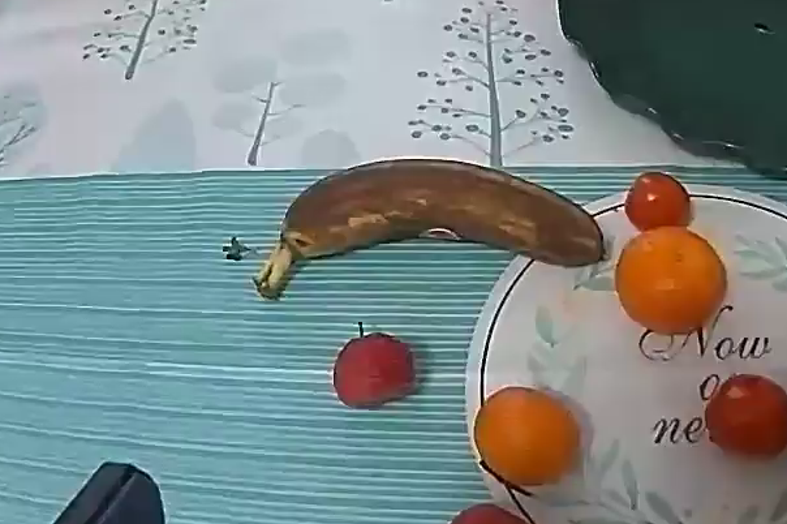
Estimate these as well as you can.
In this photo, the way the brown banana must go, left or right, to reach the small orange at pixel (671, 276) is right.
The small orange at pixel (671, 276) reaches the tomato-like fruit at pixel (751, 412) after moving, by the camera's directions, 3 centimeters to the right, 5 centimeters down and 3 centimeters back.
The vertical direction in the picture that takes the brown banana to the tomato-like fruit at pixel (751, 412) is down.
